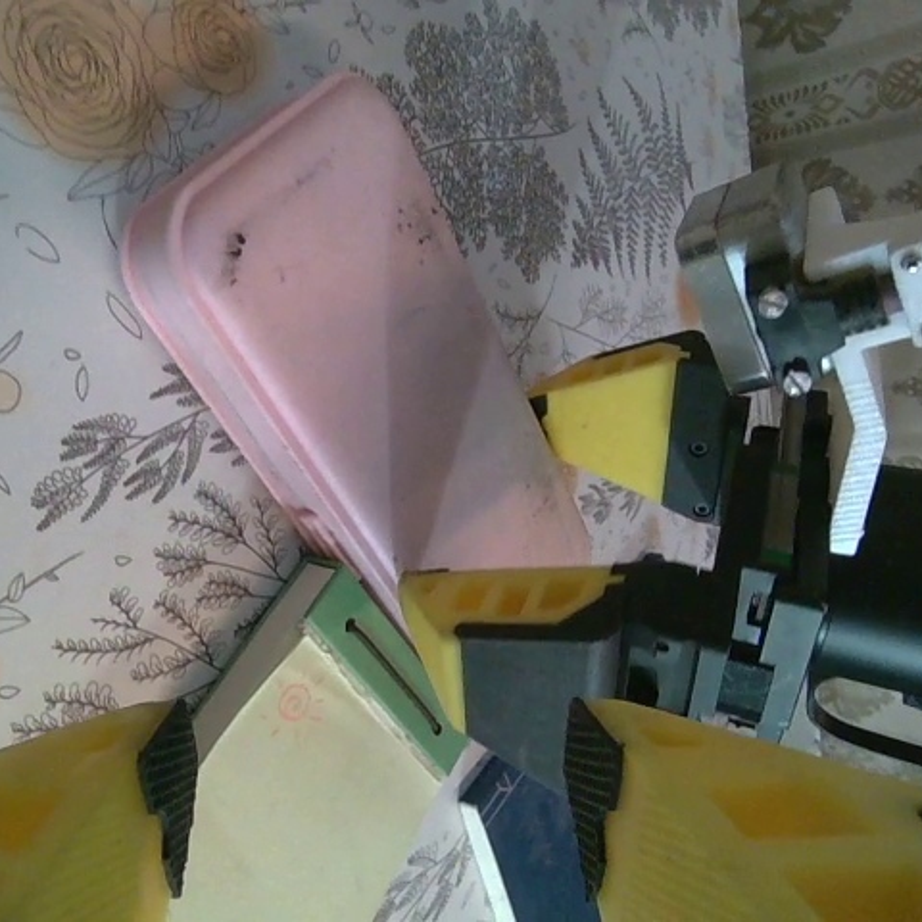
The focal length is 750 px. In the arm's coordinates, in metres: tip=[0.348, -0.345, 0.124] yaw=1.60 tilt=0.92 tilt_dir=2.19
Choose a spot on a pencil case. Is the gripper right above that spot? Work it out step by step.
Pencil case: at (323, 310)
Going straight down, the gripper lands at: (30, 623)
Gap right in the picture ≈ 0.060 m
Gap up in the picture ≈ 0.073 m
Picture right, in the arm's axes = (cos(yaw), sin(yaw)) = (cos(1.60), sin(1.60)) = (-0.029, 1.000)
Picture up, in the arm's axes = (-sin(yaw), cos(yaw)) = (-1.000, -0.029)
Move = gap right × picture right + gap up × picture up = 0.060 × (-0.029, 1.000) + 0.073 × (-1.000, -0.029) = (-0.075, 0.058) m
Goal = tip + move = (0.348, -0.345) + (-0.075, 0.058) = (0.273, -0.287) m
Length of the move = √((-0.075)² + 0.058²) = 0.095 m
Lined up (within 0.02 m)? 0.095 ≥ 0.02, so no
